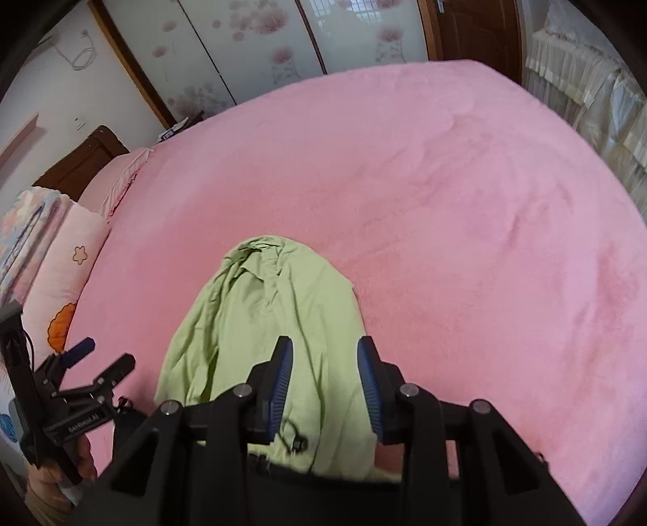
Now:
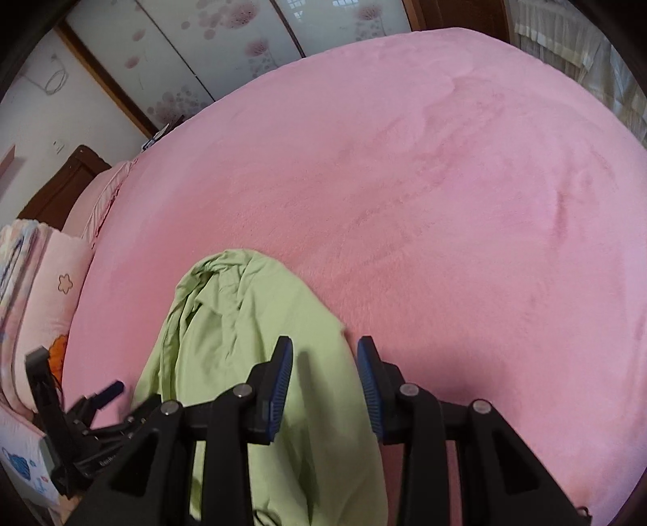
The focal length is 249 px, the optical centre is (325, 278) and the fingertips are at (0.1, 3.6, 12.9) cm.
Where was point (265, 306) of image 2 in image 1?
[298, 273]
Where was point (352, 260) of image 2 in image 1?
[359, 250]
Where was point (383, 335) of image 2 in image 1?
[377, 296]
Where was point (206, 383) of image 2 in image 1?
[250, 324]
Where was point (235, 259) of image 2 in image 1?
[274, 241]
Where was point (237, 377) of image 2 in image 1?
[275, 320]
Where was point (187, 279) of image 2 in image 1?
[233, 253]
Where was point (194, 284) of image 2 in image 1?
[238, 257]
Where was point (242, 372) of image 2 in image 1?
[280, 316]
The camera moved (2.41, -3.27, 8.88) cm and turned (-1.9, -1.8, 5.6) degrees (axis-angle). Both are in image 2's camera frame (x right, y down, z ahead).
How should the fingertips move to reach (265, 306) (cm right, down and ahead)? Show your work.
Same point in image 1: (298, 273)
Lens distortion: small
Corrected for the turn = (298, 273) rotated by (1.9, 1.8, -5.6) degrees = (305, 267)
Parallax in x = 305 − 265 = 40 px
Pixels from centre = 305 − 325 = -20 px
Depth = (focal length × move right − pixels from centre × move ahead) ÷ parallax = (249 × 2.41 − (-20) × 8.88) ÷ 40 = (600.09 − (-177.6)) ÷ 40 = 777.69 ÷ 40 = 19.4 cm
Right of the camera = (x − centre x) × depth ÷ focal length = (265 − 325) × 19.4 ÷ 249 = -4.7 cm
Down from the camera = (y − centre y) × depth ÷ focal length = (306 − 278) × 19.4 ÷ 249 = 2.2 cm
Offset = (right, down, depth) − fingertips = (-4.7, 2.2, 19.4) − (0.1, 3.6, 12.9) = (-4.8, -1.4, 6.5) cm
Is that point where the fingertips would close? no
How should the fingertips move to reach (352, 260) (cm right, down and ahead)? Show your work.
Same point in image 1: (359, 250)
Lens distortion: small
Corrected for the turn = (359, 250) rotated by (1.9, 1.8, -5.6) degrees = (364, 238)
Parallax in y = 238 − 260 = -22 px
Pixels from centre = 238 − 278 = -40 px
Depth = (focal length × move down − pixels from centre × move ahead) ÷ parallax = (249 × (-3.27) − (-40) × 8.88) ÷ (-22) = (-814.23 − (-355.2)) ÷ (-22) = -459.03 ÷ (-22) = 20.9 cm
Right of the camera = (x − centre x) × depth ÷ focal length = (352 − 325) × 20.9 ÷ 249 = 2.3 cm
Down from the camera = (y − centre y) × depth ÷ focal length = (260 − 278) × 20.9 ÷ 249 = -1.5 cm
Offset = (right, down, depth) − fingertips = (2.3, -1.5, 20.9) − (0.1, 3.6, 12.9) = (2.2, -5.1, 8.0) cm
Is that point where the fingertips would close? no
